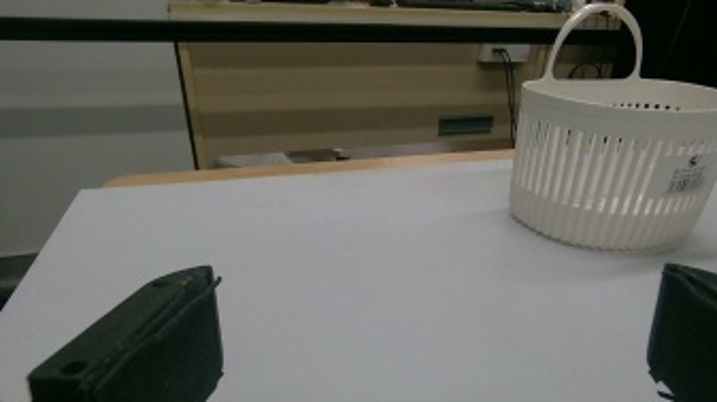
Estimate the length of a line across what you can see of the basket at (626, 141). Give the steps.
Physical span ≈ 14.8 cm
Edge pixels: (521, 90), (711, 185)
Apparent span = √((711 - 521)² + (185 - 90)²) = 212 px
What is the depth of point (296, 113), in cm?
143.4
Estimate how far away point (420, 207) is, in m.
0.39
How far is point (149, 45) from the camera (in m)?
1.20
